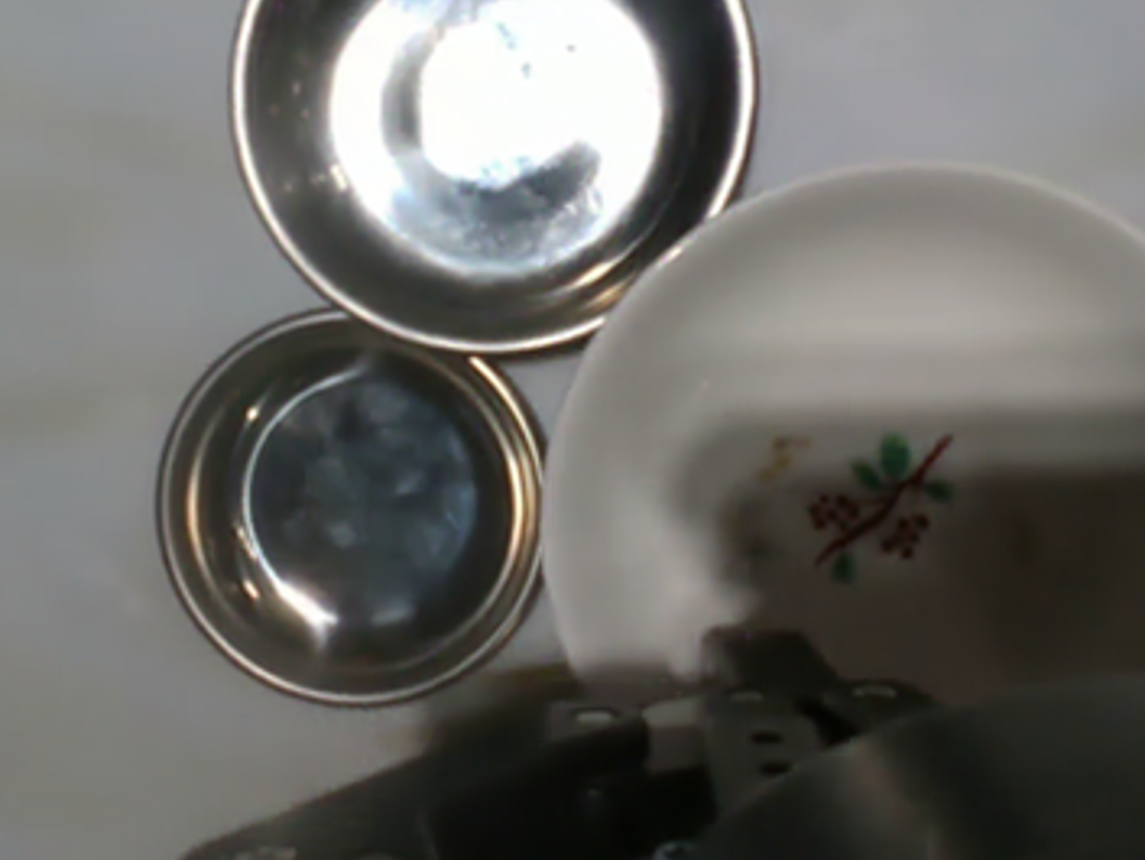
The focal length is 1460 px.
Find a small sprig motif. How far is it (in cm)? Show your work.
Position in the image: (900, 485)
Endpoints: (824, 562), (946, 450)
Apparent size = √((946 - 824)² + (562 - 450)²) = 166 px
Physical size ≈ 2.5 cm
Distance from the camera = focal length · physical size / apparent size = 1460 · 2.5 / 166 = 22.0 cm
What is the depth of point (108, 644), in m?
0.24
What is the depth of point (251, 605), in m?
0.23
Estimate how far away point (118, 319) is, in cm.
23.6
